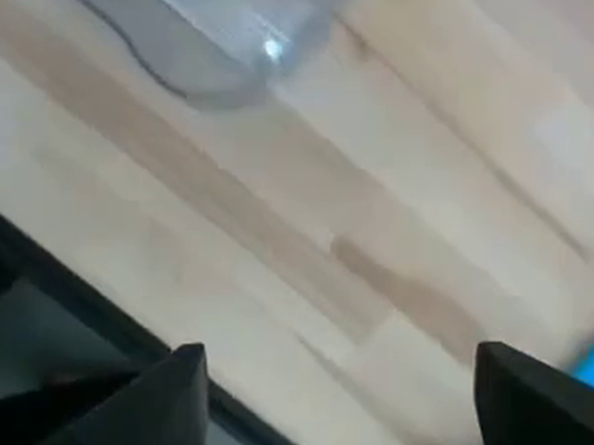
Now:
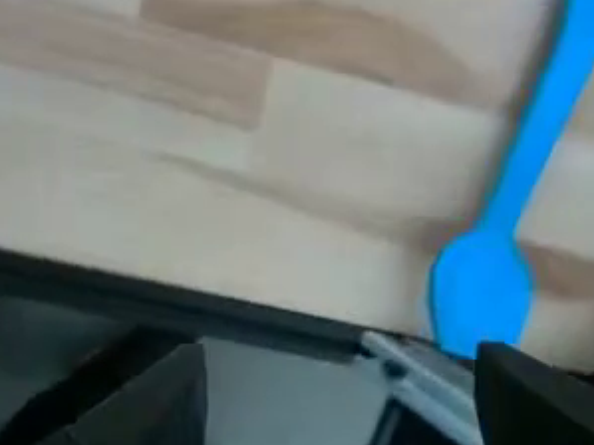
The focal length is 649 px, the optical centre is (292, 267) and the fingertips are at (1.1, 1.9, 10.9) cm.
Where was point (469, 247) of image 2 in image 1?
out of view
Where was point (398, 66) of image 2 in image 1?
[462, 346]
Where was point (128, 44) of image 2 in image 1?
[312, 263]
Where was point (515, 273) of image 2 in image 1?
out of view
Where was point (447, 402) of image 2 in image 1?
out of view
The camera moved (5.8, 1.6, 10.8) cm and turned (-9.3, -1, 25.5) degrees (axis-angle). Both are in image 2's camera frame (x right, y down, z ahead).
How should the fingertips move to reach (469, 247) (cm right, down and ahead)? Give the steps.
Match in image 1: out of view, so can't triangulate
Depth ≈ 24.8 cm
Right of the camera = (x − centre x) × depth / focal length = (469 − 292) × 24.8 / 649 = 6.8 cm
Down from the camera = (y − centre y) × depth / focal length = (247 − 267) × 24.8 / 649 = -0.8 cm
Offset = (right, down, depth) − fingertips = (6.8, -0.8, 24.8) − (1.1, 1.9, 10.9) = (5.7, -2.7, 13.9) cm
Between the fingers? no
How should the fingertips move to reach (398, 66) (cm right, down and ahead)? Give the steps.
Match in image 1: (462, 346)
Lens distortion: small
Corrected for the turn = (462, 346) rotated by (9.3, 1, -25.5) degrees = (469, 160)
Shift in y = 160 − 66 = 94 px
Pixels from centre = 160 − 267 = -107 px
Depth = (focal length × move down − pixels from centre × move ahead) / shift = (649 × 1.6 − (-107) × 10.8) / 94 = (1038.4 − (-1155.6)) / 94 = 2194 / 94 = 23.3 cm
Right of the camera = (x − centre x) × depth / focal length = (398 − 292) × 23.3 / 649 = 3.8 cm
Down from the camera = (y − centre y) × depth / focal length = (66 − 267) × 23.3 / 649 = -7.2 cm
Offset = (right, down, depth) − fingertips = (3.8, -7.2, 23.3) − (1.1, 1.9, 10.9) = (2.7, -9.1, 12.4) cm
Between the fingers? no
